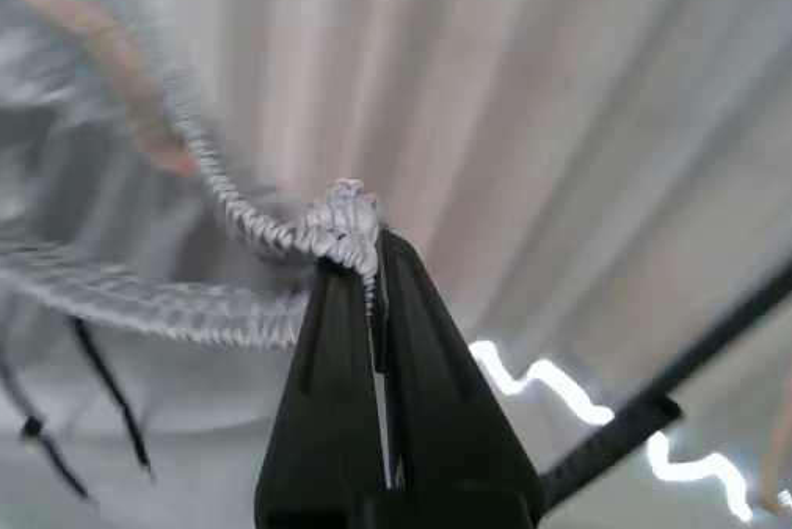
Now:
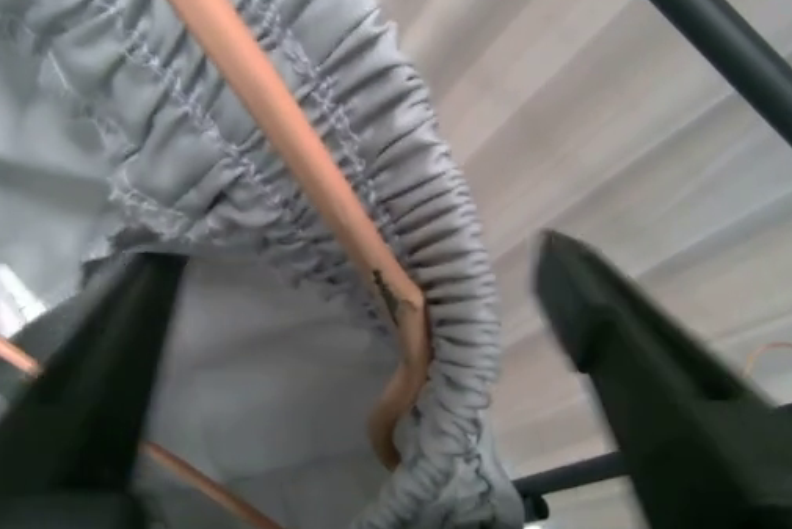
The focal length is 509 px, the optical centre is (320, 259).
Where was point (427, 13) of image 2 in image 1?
[373, 6]
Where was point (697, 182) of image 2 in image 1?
[705, 32]
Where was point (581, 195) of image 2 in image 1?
[594, 100]
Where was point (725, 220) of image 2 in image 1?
[755, 54]
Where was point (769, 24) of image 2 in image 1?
out of view
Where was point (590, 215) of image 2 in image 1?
[613, 114]
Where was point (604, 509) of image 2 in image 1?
[781, 406]
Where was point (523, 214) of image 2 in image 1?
[546, 144]
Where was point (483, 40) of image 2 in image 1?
[433, 4]
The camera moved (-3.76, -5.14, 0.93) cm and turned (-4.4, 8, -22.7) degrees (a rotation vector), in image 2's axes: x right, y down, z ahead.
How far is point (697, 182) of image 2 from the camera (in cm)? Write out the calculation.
Same point in image 1: (705, 32)
Lens distortion: too large to triangulate
Depth ≈ 87.7 cm
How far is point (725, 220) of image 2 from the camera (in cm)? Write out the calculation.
Same point in image 1: (755, 54)
Lens distortion: too large to triangulate
Depth ≈ 87.8 cm
